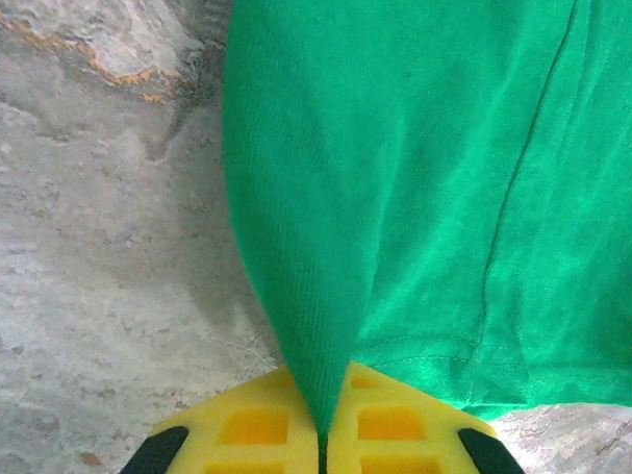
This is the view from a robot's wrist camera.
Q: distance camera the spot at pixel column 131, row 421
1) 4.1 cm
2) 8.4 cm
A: 2)
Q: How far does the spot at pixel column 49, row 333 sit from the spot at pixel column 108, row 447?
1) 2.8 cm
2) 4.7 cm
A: 1)
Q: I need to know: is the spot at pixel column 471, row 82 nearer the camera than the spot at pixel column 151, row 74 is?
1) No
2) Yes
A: 1)
